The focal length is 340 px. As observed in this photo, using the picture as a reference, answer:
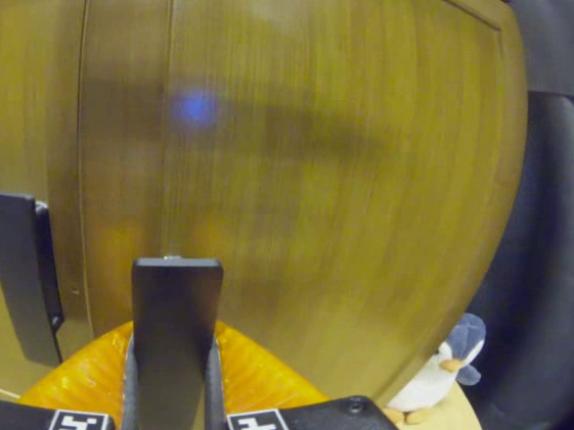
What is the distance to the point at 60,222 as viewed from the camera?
0.520 feet

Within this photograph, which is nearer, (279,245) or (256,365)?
(256,365)

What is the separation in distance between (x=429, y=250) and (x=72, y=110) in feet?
0.768

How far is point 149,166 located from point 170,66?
58 mm

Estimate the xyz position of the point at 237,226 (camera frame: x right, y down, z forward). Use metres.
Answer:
(-0.026, 0.007, 0.170)

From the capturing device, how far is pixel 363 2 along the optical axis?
0.457 ft

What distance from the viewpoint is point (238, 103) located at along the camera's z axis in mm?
147

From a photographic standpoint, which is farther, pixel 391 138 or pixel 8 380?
pixel 8 380

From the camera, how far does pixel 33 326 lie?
14.4 cm

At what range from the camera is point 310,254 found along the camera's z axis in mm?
185

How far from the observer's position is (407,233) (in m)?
0.193

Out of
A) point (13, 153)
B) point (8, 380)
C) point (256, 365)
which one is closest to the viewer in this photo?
point (256, 365)

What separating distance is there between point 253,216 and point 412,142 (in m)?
0.102

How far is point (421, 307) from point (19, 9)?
0.343 metres

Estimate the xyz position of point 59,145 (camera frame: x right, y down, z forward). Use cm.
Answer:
(-12.0, -4.3, 14.1)

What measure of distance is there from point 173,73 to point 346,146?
0.096 meters

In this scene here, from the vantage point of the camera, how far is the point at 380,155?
6.75 inches

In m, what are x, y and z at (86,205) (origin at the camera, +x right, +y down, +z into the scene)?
(-0.106, -0.005, 0.151)

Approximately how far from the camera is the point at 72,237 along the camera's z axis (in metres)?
0.164

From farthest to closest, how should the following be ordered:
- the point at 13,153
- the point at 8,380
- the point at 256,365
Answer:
1. the point at 8,380
2. the point at 13,153
3. the point at 256,365

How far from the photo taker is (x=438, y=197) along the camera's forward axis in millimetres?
189

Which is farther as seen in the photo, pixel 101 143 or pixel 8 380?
pixel 8 380

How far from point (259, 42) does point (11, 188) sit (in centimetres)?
17.2
